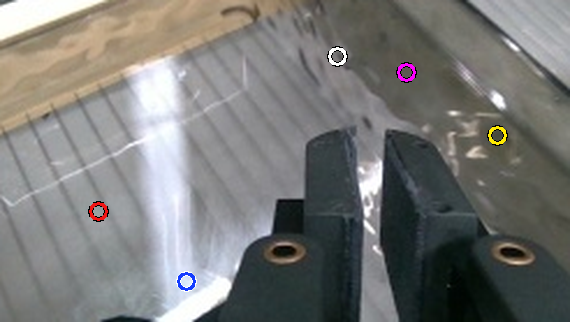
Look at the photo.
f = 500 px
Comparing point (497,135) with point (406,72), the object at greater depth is point (406,72).
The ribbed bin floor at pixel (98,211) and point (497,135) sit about 14.6 cm from each other.
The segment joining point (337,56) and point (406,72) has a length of 4.2 cm.
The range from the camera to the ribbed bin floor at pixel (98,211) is 19.8 cm.
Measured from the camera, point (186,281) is 18.4 cm away.
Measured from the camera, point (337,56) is 19.6 cm away.
